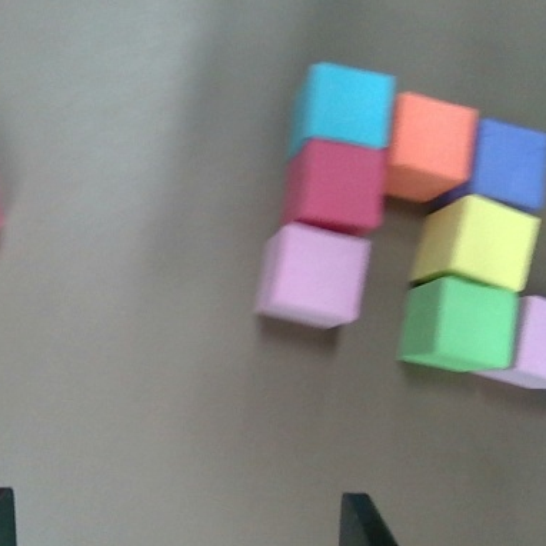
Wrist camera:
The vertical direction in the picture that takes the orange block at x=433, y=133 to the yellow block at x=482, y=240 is down.
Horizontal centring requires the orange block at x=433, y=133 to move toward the left.
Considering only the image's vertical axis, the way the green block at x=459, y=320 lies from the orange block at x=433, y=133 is down.
